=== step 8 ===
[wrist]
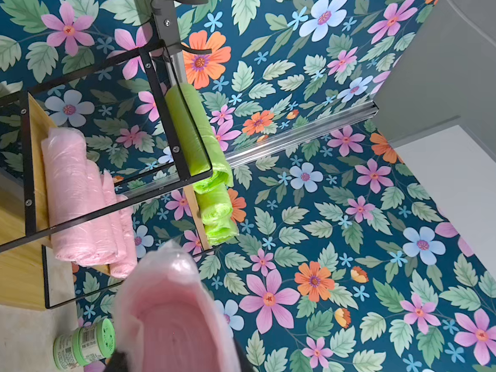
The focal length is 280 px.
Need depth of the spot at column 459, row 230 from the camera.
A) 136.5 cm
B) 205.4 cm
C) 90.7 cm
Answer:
C) 90.7 cm
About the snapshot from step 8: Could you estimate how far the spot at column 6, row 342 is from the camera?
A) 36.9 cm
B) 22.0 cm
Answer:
A) 36.9 cm
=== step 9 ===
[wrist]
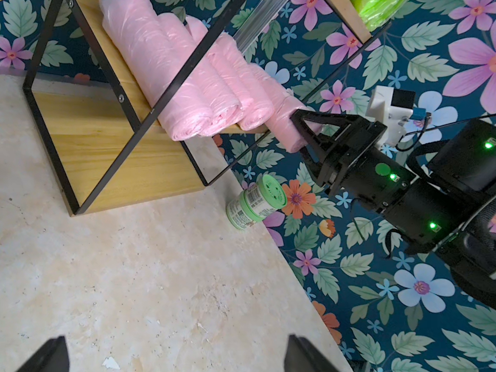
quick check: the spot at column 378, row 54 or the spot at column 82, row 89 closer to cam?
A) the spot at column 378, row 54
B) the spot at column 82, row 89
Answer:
B) the spot at column 82, row 89
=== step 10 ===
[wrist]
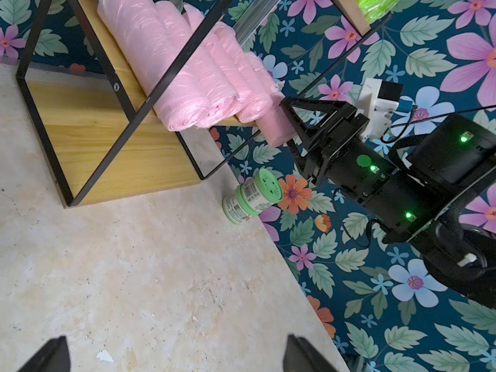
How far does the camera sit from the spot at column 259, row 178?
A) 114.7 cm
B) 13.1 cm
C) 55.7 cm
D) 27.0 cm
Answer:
C) 55.7 cm
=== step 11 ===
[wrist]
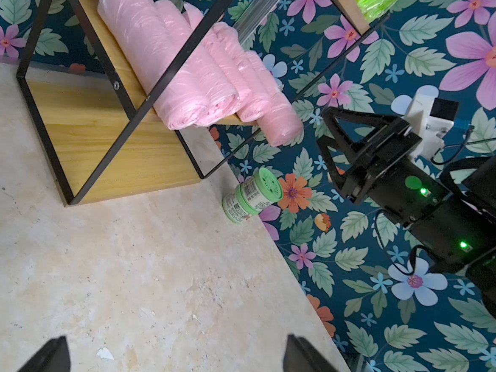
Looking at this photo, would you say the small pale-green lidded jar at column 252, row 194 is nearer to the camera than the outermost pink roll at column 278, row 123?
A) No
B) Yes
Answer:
A) No
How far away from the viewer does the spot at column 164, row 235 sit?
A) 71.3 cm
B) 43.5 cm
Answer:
B) 43.5 cm
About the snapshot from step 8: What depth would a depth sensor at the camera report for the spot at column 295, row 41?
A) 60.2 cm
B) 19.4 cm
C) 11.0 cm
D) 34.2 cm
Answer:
A) 60.2 cm
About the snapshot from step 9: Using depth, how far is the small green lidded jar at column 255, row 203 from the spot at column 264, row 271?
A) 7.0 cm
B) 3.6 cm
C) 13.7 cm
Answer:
C) 13.7 cm
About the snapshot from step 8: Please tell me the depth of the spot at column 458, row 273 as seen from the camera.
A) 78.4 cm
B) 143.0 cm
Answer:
A) 78.4 cm
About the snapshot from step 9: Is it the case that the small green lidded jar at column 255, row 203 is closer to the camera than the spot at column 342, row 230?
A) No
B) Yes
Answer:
B) Yes
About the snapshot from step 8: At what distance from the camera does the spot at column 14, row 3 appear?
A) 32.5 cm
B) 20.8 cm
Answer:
A) 32.5 cm
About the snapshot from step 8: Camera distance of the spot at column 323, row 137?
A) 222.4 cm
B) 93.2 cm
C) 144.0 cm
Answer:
B) 93.2 cm
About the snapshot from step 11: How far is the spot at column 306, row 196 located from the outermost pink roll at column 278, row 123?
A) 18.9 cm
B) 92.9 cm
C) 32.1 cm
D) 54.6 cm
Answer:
C) 32.1 cm
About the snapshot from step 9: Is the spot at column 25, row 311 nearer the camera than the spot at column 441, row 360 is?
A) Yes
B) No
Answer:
A) Yes
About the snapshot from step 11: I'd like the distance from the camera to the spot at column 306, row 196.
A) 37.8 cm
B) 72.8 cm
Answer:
B) 72.8 cm
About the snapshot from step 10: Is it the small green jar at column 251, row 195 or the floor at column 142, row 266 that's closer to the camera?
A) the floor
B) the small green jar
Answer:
A) the floor
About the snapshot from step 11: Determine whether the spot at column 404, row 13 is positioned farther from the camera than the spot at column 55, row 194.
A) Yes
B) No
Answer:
A) Yes
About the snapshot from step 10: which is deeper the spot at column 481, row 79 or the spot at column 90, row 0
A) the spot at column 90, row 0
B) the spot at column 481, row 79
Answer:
B) the spot at column 481, row 79
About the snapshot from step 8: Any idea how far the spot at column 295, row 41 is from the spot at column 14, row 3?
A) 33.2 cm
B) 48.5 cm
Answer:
B) 48.5 cm
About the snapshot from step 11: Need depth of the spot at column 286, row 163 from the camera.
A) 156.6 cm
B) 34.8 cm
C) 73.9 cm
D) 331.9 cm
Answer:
C) 73.9 cm
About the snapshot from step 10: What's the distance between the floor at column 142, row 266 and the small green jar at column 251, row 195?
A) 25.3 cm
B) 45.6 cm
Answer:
A) 25.3 cm
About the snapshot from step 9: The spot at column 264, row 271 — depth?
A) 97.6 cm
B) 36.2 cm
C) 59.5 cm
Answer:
C) 59.5 cm
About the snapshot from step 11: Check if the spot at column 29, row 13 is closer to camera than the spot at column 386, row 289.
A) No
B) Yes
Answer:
B) Yes
